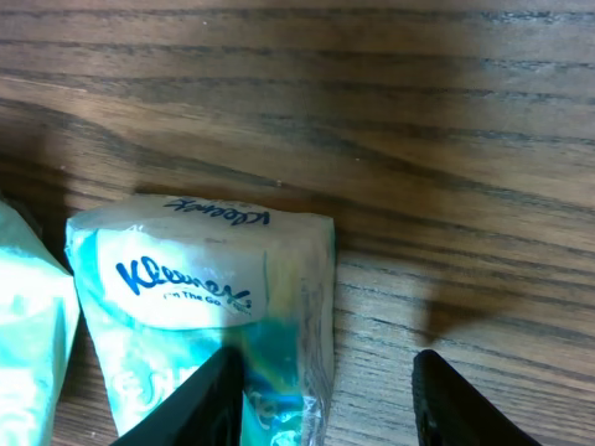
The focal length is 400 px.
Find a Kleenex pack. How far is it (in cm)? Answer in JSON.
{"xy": [205, 273], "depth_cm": 7.8}
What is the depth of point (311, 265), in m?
0.083
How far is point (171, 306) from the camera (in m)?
0.082
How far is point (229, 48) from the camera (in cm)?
8.6
